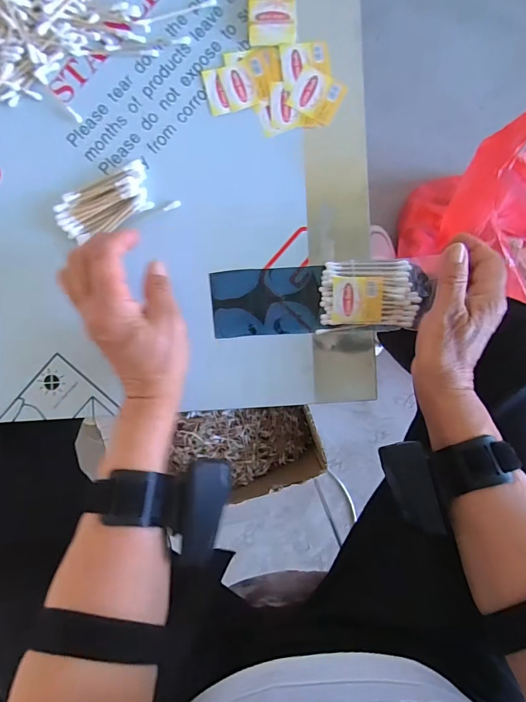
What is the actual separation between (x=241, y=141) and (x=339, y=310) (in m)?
0.17

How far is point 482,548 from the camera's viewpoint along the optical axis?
0.28 meters

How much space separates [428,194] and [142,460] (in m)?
0.71

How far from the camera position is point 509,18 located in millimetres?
996

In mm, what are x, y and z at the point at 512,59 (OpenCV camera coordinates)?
(627, -732, 1001)

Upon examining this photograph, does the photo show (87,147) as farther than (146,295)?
Yes

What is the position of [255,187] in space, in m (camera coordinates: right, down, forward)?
(-0.007, -0.148, 0.361)

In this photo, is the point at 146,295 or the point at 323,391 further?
the point at 323,391

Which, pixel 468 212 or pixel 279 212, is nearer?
pixel 279 212

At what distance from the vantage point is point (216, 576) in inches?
15.16

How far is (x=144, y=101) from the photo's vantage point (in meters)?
0.35

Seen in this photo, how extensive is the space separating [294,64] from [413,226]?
470 millimetres

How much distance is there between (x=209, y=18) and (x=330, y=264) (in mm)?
240

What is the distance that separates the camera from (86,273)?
0.28 m

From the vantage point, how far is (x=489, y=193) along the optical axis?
58.6 cm

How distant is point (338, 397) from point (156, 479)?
0.582 ft

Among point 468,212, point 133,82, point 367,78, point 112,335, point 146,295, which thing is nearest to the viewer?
point 112,335

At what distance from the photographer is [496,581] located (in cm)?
27.5

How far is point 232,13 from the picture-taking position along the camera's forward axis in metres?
0.35

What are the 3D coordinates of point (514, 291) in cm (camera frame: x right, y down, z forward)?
(38.4, -9.0, 60.6)

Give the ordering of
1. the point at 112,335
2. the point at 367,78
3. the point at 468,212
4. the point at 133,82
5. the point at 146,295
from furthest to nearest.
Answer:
the point at 367,78 → the point at 468,212 → the point at 133,82 → the point at 146,295 → the point at 112,335

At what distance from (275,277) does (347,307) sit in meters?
0.07

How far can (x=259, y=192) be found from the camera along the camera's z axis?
361 mm
